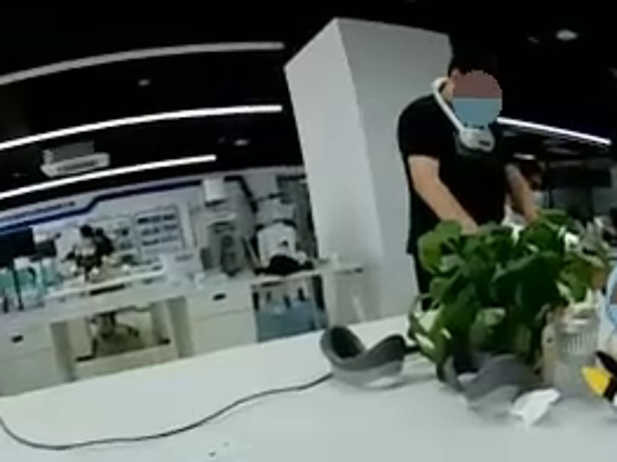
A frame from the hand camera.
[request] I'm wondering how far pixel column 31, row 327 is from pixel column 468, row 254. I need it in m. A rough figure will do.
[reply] 2.10 m
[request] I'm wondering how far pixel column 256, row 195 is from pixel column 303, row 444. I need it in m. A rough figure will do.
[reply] 4.66 m
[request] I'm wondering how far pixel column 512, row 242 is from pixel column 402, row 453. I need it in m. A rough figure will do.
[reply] 0.41 m
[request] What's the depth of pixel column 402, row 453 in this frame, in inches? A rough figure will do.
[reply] 22 in
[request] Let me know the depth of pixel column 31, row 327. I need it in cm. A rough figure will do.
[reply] 209 cm
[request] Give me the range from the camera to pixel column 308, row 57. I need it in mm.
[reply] 2791 mm
